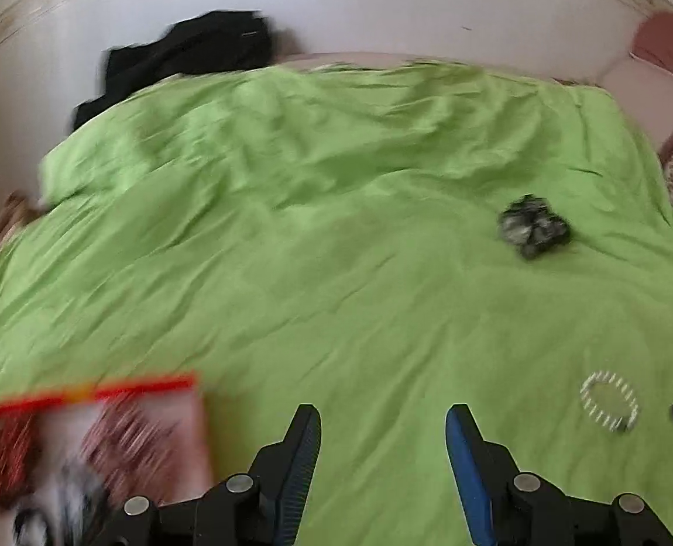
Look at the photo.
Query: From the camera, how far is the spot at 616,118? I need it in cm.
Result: ~43.7 centimetres
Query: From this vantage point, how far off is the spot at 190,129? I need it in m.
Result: ~0.484 metres
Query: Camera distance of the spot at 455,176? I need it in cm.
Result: ~47.6 centimetres
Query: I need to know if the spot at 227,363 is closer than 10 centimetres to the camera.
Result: no
